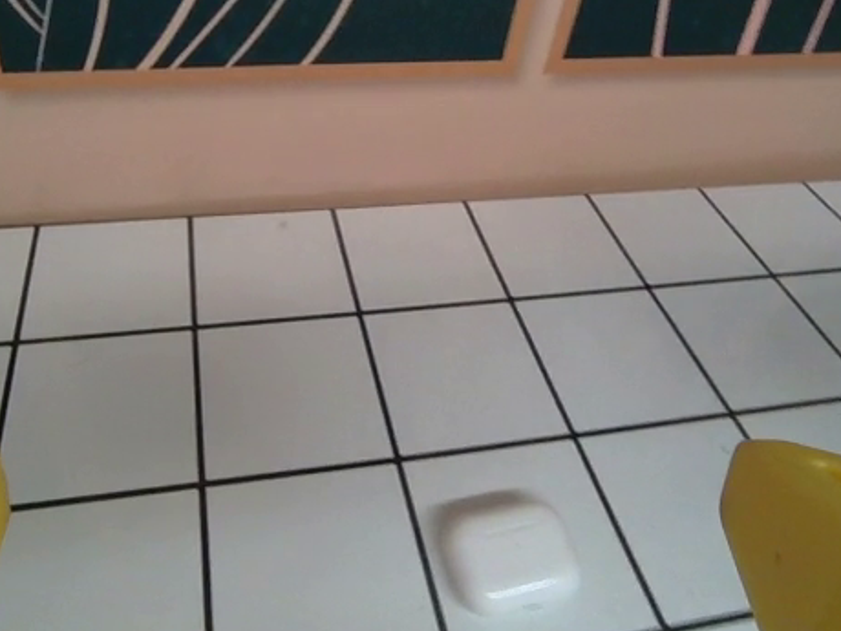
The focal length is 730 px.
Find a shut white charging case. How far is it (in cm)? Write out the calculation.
Location: (507, 553)
Edges: (443, 569), (565, 534)
Apparent size = sqrt((565 - 443)**2 + (569 - 534)**2) = 127 px
Physical size ~ 6.0 cm
Distance = focal length * physical size / apparent size = 730 * 6.0 / 127 = 34.5 cm
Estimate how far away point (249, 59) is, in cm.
43.9
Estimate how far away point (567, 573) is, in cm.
32.6
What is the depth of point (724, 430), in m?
0.41
